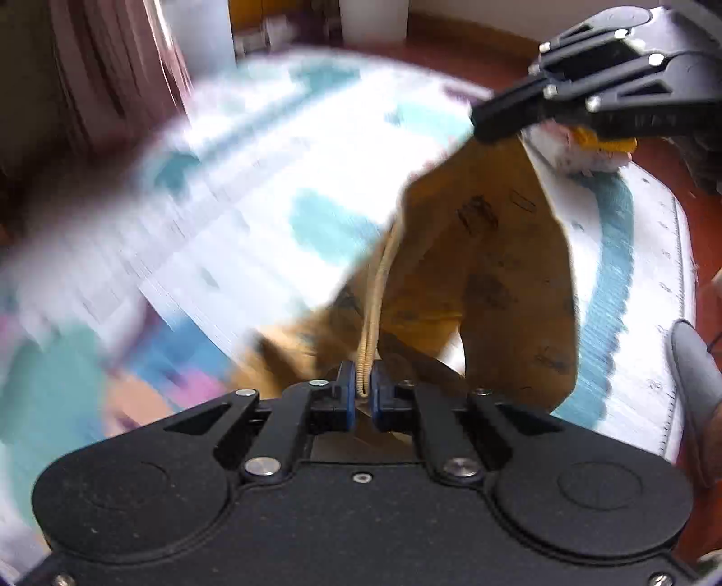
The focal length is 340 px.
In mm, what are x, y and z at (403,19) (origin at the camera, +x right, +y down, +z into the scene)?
(165, -1095, 1012)

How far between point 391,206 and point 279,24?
3.994ft

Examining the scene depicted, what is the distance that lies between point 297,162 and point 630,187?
2.301ft

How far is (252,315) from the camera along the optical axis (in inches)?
14.58

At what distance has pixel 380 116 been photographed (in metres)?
0.640

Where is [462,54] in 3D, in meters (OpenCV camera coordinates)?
(0.376, -0.896, 0.995)

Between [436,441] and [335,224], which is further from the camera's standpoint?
[335,224]

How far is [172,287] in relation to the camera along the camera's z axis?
39.5cm

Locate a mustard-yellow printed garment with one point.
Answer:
(506, 280)

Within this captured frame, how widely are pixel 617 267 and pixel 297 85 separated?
85.1 centimetres

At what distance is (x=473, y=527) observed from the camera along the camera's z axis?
0.150 ft

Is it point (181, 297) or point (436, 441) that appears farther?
point (181, 297)

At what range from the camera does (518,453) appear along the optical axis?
62 millimetres

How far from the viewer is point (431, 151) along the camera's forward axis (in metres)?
0.558

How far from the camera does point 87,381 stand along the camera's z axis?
0.313 metres

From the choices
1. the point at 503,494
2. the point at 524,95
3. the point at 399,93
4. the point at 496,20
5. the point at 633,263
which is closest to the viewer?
the point at 503,494

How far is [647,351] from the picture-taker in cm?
32.5

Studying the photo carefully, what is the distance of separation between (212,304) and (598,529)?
16.18 inches
